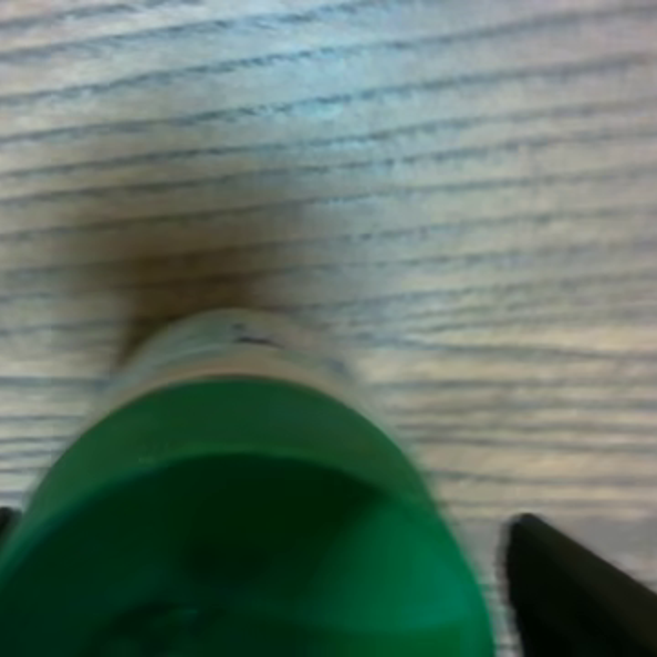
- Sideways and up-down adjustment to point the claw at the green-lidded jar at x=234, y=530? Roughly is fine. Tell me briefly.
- Shift it 0 inches to the left and 1 inch up.
